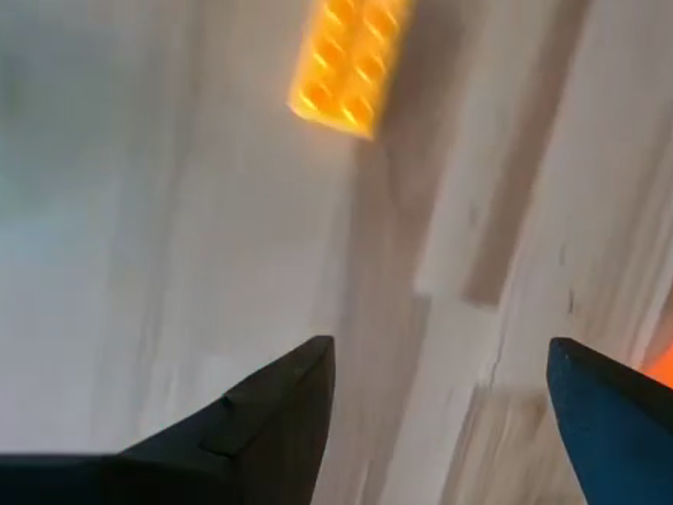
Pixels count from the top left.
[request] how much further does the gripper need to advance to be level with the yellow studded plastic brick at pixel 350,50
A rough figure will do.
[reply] 4 inches
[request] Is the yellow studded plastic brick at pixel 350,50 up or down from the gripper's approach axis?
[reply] Up
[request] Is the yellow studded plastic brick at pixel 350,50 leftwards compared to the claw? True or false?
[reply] True
